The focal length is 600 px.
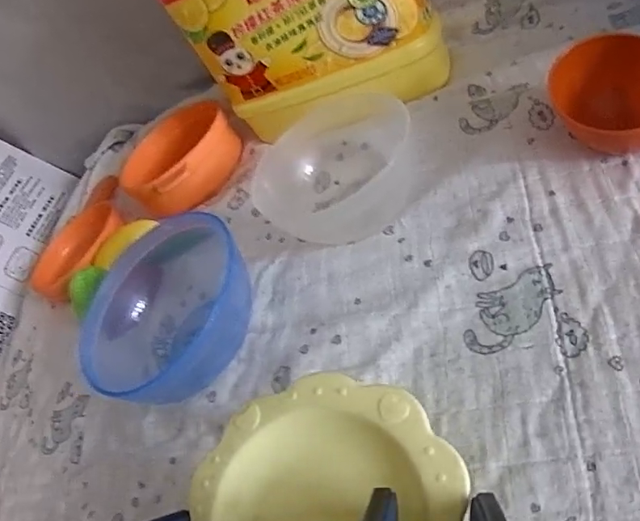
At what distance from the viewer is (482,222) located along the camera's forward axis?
0.274 m

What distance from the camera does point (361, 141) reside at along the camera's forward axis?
1.177 feet

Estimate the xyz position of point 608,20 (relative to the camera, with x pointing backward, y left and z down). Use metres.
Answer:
(-0.332, -0.174, -0.161)

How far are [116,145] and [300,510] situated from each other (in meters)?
0.506

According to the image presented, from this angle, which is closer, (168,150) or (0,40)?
(168,150)

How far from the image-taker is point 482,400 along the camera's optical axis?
219 mm

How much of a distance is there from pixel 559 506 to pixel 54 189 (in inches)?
26.07

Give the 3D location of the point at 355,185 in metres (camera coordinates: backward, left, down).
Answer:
(-0.345, -0.019, -0.043)

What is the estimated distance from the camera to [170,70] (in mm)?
570

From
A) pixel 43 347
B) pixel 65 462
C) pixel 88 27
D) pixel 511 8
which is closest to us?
pixel 65 462

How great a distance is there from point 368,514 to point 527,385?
0.372ft

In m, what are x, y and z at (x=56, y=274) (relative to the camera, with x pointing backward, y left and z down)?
(-0.476, 0.223, 0.004)

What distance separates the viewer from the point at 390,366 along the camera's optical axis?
0.251 m

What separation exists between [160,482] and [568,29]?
1.162 ft

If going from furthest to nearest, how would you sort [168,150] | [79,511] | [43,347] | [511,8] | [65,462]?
[168,150]
[43,347]
[511,8]
[65,462]
[79,511]

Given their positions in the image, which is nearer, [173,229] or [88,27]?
[173,229]

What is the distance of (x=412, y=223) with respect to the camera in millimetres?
296

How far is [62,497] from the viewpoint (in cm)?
31.4

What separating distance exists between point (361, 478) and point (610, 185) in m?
0.181

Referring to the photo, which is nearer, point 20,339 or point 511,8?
point 511,8

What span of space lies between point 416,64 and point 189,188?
0.169 meters

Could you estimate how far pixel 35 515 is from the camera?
1.050 feet

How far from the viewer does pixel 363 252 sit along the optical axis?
30.0cm
